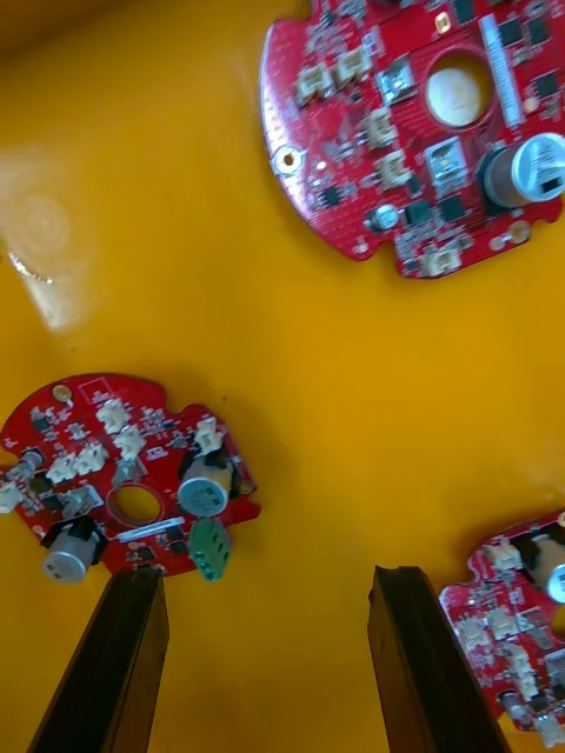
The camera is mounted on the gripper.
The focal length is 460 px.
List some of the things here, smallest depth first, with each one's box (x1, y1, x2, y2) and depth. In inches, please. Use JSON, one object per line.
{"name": "red circuit board", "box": [260, 0, 565, 278], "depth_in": 4.9}
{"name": "red circuit board", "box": [0, 373, 260, 575], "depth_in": 6.1}
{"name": "red circuit board", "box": [439, 512, 565, 729], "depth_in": 6.4}

